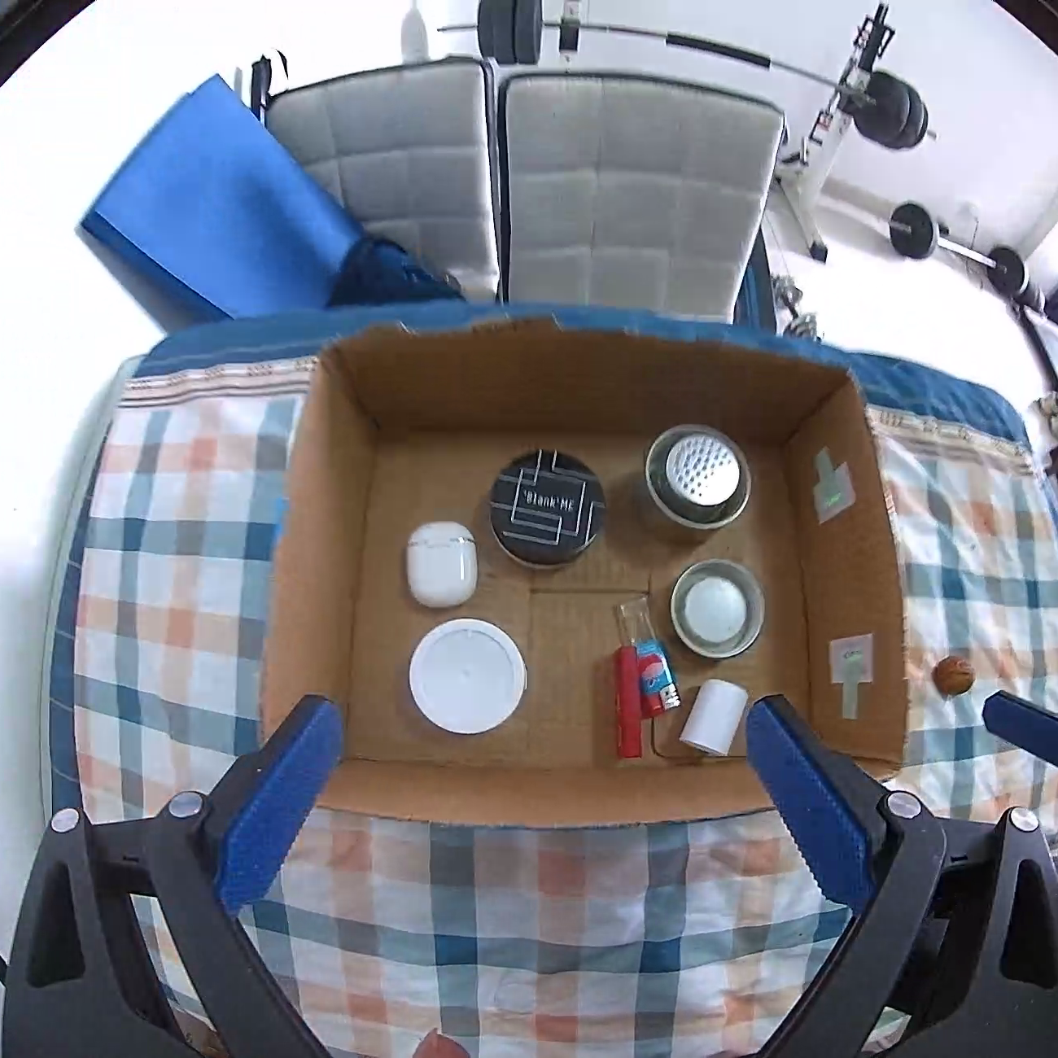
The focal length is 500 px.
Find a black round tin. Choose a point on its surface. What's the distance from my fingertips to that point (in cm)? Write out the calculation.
Where the fingertips would meet: at (539, 683), depth: about 13.1 cm
Black round tin: at (548, 507), depth: about 31.3 cm
Forward = object depth - fingertip depth = 31.3 - 13.1 = 18.2 cm
Right of the fingertips: about 0.6 cm
Down from the fingertips: about -6.3 cm
Total distance = sqrt(forward^2 + right^2 + down^2) = sqrt(18.2^2 + 0.6^2 + (-6.3)^2) = 19.3 cm
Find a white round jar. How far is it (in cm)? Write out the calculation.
Pixel: (467, 676)
Edges: (425, 635), (508, 717)
Apparent size = sqrt((508 - 425)^2 + (717 - 635)^2) = 117 px
Actual size: about 6.6 cm
Depth = focal length * actual size / apparent size = 500 * 6.6 / 117 = 28.2 cm
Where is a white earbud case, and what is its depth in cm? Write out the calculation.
Pixel: (443, 564)
Edges: (441, 522), (441, 608)
Apparent size = 608 - 522 = 86 px
Actual size: about 5.4 cm
Depth = focal length * actual size / apparent size = 500 * 5.4 / 86 = 31.4 cm
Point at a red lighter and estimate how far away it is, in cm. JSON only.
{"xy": [626, 709], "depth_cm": 29.5}
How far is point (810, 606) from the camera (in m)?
0.320
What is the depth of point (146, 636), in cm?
30.7
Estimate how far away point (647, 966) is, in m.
0.252
